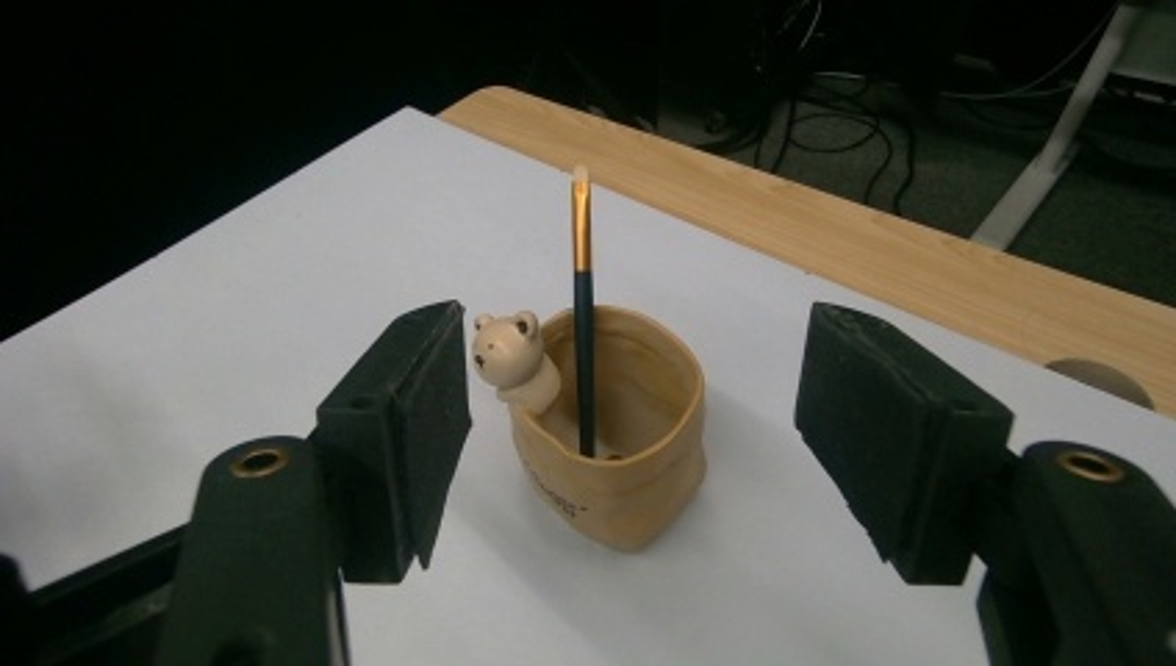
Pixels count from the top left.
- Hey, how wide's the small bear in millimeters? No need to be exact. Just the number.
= 24
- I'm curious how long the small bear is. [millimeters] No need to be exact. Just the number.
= 37
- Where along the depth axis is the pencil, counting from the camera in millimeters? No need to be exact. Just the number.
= 235
